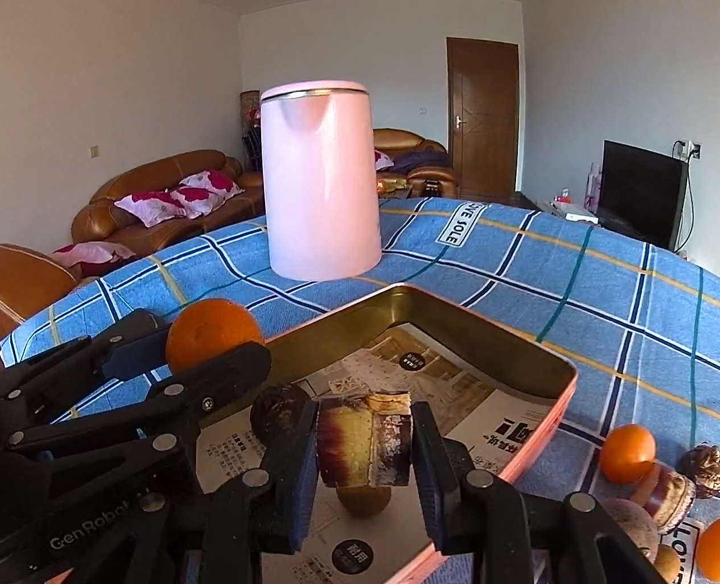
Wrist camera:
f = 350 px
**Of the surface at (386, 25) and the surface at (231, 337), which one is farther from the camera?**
the surface at (386, 25)

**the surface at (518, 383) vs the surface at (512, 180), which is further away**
the surface at (512, 180)

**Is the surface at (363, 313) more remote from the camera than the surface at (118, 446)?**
yep

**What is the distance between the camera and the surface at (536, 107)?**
315.6 cm

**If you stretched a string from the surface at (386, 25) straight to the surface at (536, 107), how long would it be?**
201.0 cm

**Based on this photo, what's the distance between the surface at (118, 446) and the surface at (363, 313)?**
19.9 cm

